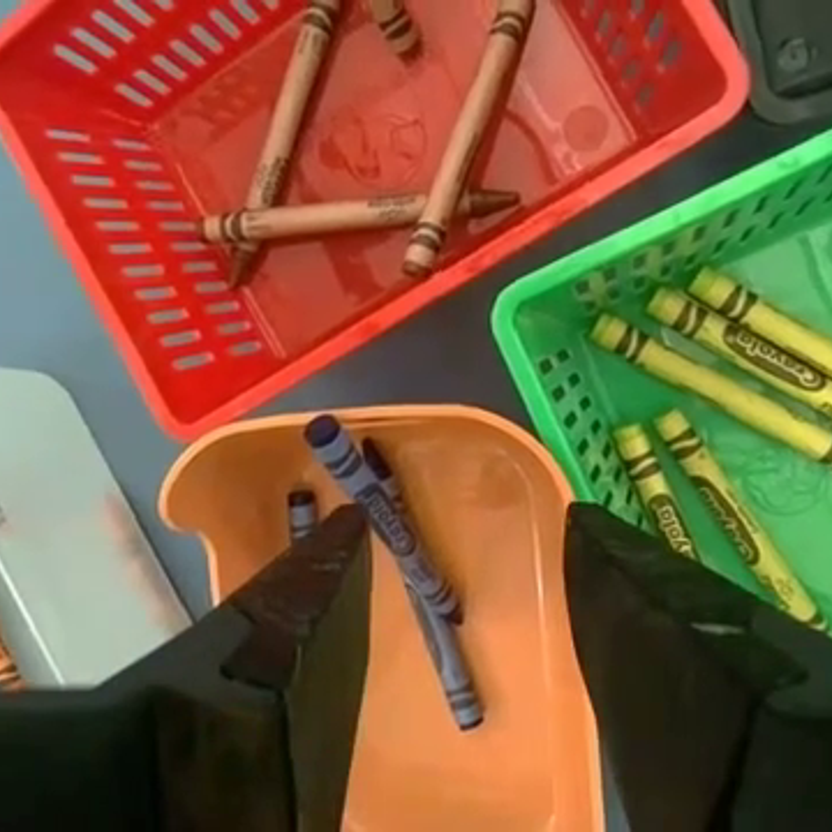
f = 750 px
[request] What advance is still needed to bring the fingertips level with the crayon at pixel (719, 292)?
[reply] roughly 0.098 metres
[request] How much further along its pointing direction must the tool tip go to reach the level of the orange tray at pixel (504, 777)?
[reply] roughly 0.077 metres
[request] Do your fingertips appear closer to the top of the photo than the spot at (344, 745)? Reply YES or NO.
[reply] YES
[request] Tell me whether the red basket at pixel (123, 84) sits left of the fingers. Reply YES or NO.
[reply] YES
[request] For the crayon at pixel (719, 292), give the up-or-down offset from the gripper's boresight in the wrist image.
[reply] up 0.016 metres
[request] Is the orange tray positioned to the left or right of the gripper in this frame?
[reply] right
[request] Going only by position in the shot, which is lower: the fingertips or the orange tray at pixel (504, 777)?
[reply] the orange tray at pixel (504, 777)
